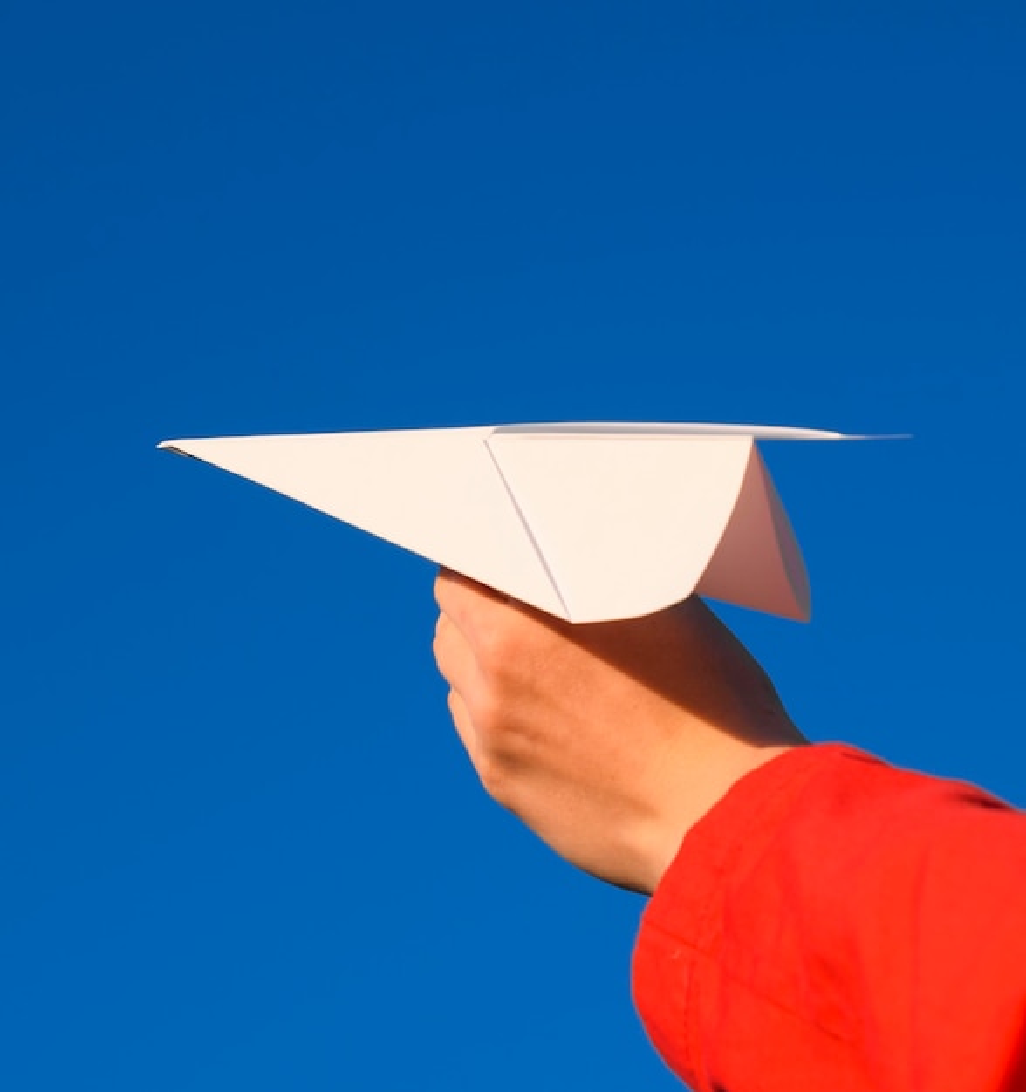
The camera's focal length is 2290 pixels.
1. Say the depth of the white paper airplane at [557, 508]. Use millimeters. Just the number.
709
